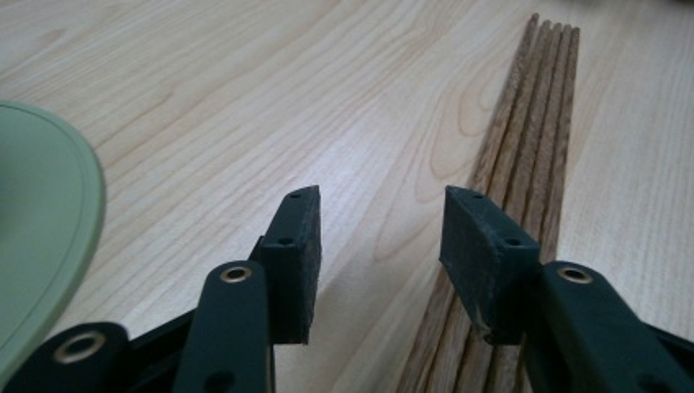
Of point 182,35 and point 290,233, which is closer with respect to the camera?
point 290,233

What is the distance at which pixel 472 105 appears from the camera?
0.174 metres

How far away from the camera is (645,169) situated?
15.3cm

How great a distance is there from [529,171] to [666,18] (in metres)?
0.194

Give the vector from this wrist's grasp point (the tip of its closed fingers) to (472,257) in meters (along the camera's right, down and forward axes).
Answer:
(0.018, 0.007, -0.033)

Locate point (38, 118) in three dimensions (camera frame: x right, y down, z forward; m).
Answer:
(-0.132, -0.033, 0.151)

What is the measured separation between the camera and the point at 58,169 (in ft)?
0.445

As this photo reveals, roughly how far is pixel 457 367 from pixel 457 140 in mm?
96

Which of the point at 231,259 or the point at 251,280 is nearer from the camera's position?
the point at 251,280

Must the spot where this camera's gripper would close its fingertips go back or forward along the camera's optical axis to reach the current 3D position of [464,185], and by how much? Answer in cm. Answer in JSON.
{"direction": "forward", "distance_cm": 3.2}

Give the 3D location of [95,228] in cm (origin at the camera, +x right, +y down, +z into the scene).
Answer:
(-8.8, 1.1, 12.3)

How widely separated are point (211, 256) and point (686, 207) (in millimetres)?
185

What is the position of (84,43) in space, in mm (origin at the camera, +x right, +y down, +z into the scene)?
(-143, -84, 193)

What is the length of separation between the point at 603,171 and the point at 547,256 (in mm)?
64

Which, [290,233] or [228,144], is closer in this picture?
[290,233]

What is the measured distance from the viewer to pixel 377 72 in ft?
0.610

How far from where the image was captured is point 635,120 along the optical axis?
17.2 cm

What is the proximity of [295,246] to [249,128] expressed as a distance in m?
0.103

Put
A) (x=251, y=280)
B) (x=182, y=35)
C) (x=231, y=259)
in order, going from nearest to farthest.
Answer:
(x=251, y=280) < (x=231, y=259) < (x=182, y=35)

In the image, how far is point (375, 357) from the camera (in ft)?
0.345

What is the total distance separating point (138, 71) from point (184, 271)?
11.9 centimetres

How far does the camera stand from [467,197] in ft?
0.292

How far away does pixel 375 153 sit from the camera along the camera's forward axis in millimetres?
153

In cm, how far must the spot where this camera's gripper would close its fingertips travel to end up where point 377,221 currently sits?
2.1

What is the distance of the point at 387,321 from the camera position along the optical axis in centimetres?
11.2

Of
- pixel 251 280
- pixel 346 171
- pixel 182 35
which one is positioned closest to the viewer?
pixel 251 280

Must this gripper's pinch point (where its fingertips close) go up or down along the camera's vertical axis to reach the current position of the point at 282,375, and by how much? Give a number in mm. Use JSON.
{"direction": "down", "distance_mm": 45}
